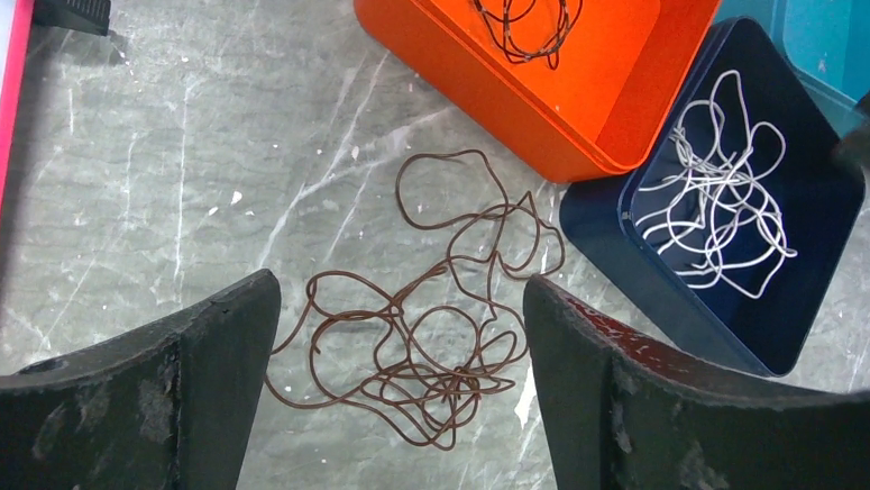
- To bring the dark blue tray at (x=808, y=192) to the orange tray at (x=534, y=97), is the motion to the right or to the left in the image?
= left
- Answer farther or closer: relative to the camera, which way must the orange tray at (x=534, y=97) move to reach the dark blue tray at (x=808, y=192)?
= farther
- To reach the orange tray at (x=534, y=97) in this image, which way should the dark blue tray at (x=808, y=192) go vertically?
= up
